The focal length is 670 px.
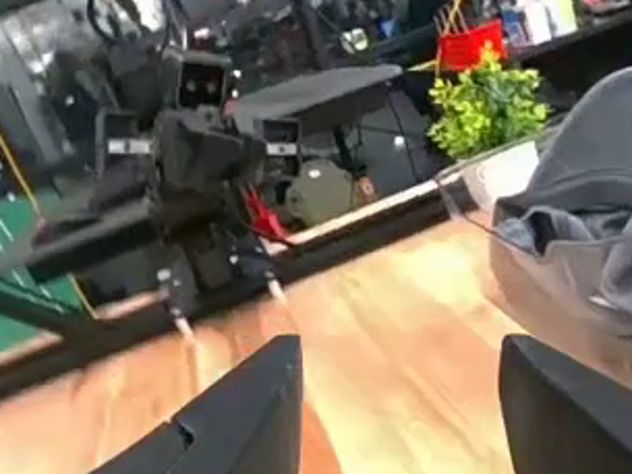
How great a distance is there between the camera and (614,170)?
468 millimetres

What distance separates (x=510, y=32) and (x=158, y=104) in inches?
83.90

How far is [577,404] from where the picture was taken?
77 millimetres

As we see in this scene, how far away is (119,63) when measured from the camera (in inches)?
25.13

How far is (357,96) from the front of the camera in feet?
3.91

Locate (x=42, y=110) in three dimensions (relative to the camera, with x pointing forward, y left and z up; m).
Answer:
(3.557, 1.411, 0.653)

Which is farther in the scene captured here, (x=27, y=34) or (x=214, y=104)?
(x=27, y=34)

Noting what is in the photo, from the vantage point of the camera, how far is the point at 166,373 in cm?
64.6

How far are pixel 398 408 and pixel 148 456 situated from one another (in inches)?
15.88

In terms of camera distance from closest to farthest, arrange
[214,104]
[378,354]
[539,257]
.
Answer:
[539,257]
[378,354]
[214,104]

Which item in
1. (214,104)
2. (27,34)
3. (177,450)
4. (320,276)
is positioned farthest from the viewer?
(27,34)

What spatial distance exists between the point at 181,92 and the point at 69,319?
0.29 m

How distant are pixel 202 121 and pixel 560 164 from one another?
0.963 feet

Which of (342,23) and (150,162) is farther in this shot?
(342,23)

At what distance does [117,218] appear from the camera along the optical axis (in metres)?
1.16

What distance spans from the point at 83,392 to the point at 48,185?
3.21 meters

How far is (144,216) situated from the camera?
3.767 ft

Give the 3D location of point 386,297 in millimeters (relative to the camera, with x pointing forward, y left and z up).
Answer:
(634, -68, -57)

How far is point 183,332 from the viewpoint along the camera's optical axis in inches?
28.50

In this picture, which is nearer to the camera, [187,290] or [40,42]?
[187,290]

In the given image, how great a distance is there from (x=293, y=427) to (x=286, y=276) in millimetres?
671

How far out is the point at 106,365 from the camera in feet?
2.35

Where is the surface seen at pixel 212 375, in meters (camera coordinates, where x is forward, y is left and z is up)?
(0.606, 0.092, -0.125)
